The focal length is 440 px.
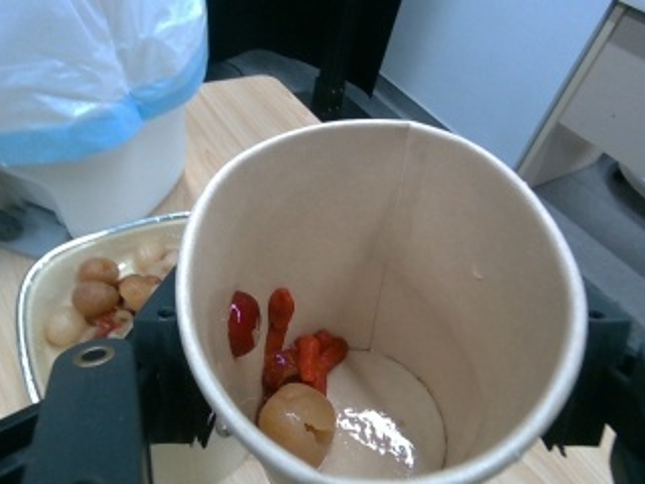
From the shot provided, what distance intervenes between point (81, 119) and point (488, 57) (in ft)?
4.961

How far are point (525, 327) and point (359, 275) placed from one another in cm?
6.5

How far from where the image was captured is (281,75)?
6.227ft

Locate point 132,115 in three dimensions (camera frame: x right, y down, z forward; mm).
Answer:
(-149, -98, 339)

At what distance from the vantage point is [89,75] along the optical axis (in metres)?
0.294

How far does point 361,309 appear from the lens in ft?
0.508

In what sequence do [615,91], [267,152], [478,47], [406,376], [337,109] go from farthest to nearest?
[337,109]
[478,47]
[615,91]
[406,376]
[267,152]

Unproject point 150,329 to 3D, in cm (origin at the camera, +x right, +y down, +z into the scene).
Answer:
(-2.9, 1.5, 7.3)

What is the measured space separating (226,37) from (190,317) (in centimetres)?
180.9

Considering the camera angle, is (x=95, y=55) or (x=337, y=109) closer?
(x=95, y=55)

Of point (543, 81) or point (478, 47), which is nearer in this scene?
point (543, 81)

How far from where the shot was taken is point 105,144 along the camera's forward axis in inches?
12.63

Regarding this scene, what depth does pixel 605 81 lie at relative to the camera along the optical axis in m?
1.251

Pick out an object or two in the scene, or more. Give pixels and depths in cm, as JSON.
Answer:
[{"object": "cup", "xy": [377, 303], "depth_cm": 15.1}]

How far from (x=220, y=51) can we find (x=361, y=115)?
61.5 cm

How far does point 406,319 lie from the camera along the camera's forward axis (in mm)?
146

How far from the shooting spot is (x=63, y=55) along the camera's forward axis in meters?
0.280

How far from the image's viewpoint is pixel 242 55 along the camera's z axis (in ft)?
6.441
